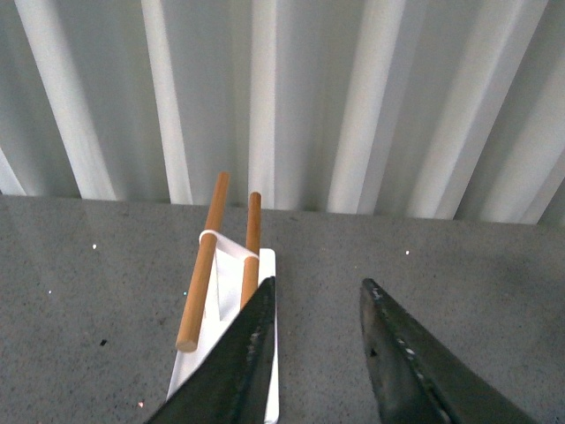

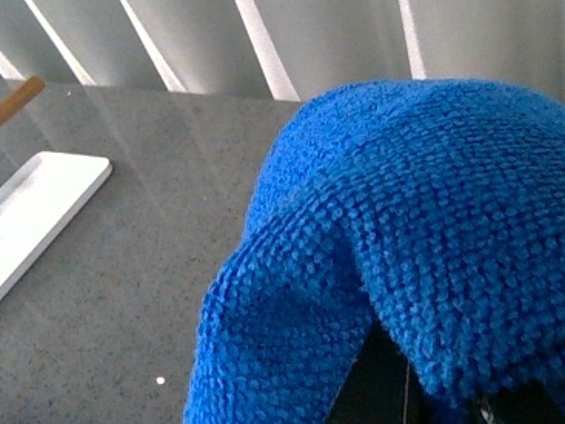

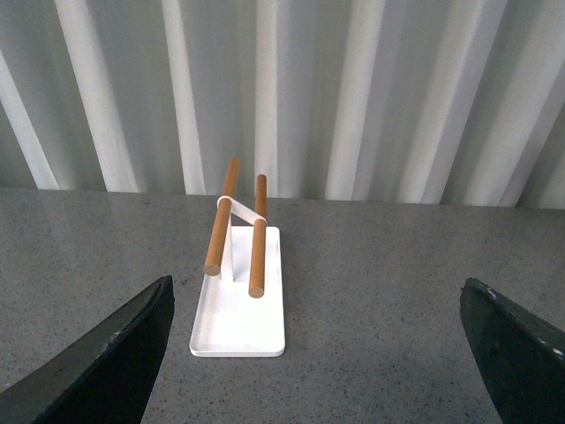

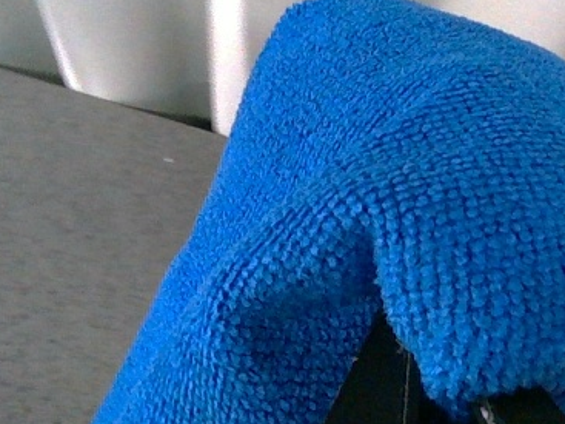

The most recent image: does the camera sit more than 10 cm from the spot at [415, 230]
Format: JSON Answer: {"value": false}
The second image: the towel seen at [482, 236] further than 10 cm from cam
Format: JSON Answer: {"value": false}
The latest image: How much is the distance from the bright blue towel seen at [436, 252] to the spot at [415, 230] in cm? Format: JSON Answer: {"value_cm": 0.4}
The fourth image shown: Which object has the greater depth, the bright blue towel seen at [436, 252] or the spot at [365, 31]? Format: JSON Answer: {"value": "spot at [365, 31]"}
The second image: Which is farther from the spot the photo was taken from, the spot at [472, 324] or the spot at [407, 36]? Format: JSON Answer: {"value": "spot at [407, 36]"}
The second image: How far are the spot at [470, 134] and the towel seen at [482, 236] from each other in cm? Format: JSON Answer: {"value_cm": 2.0}
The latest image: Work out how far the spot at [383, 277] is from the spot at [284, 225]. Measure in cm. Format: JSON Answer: {"value_cm": 1.8}
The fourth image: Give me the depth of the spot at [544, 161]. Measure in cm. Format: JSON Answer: {"value_cm": 8.4}
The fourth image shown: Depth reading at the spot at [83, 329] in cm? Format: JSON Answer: {"value_cm": 46.4}
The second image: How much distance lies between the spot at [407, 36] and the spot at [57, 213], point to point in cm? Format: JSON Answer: {"value_cm": 35.9}
